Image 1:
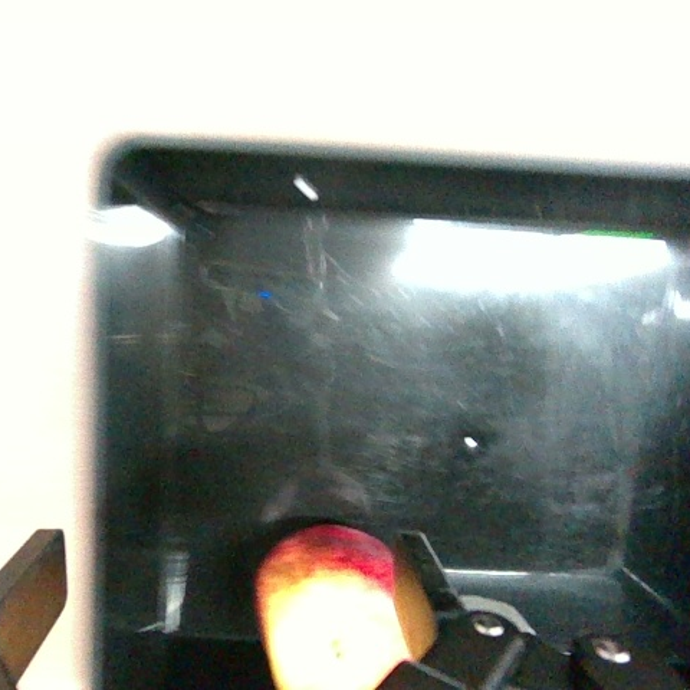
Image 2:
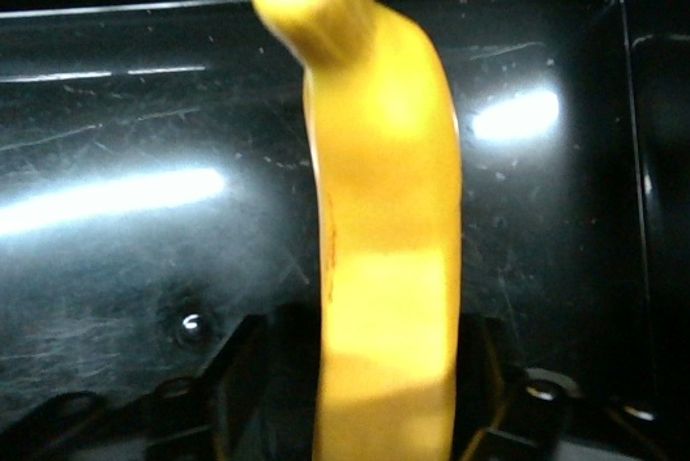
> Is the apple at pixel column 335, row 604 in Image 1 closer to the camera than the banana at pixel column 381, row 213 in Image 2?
no
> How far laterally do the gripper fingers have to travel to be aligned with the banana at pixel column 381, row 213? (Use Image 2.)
right 0.005 m
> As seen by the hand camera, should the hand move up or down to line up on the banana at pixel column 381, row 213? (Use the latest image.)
up
